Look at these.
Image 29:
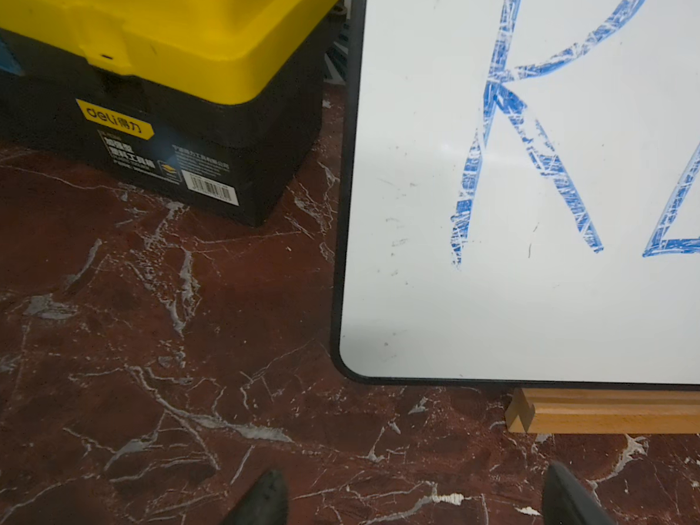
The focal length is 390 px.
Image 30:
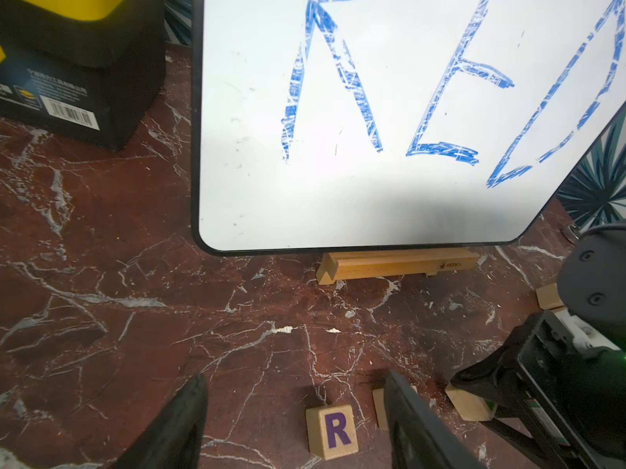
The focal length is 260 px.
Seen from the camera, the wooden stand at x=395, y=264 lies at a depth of 0.264 metres.
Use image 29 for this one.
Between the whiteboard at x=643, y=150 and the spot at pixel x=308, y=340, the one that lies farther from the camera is the spot at pixel x=308, y=340.
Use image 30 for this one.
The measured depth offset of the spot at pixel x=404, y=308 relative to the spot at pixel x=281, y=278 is 0.046 metres.
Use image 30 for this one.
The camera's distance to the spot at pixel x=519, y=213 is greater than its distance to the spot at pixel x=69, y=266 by 0.141 metres.
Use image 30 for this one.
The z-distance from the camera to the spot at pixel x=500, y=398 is 0.206 metres.
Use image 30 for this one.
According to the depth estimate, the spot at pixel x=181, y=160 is 0.291 metres from the camera.
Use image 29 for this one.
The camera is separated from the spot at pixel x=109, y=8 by 0.225 metres.
